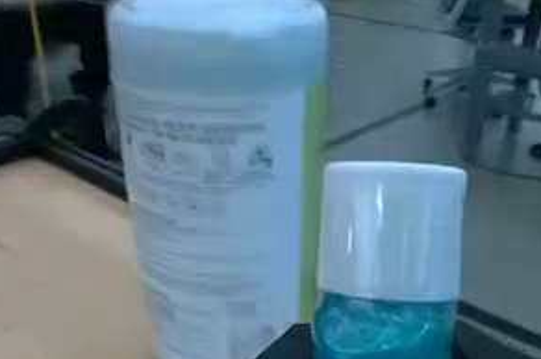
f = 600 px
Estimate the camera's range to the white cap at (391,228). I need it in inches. 3.5 in
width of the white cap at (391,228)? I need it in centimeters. 2.2 cm
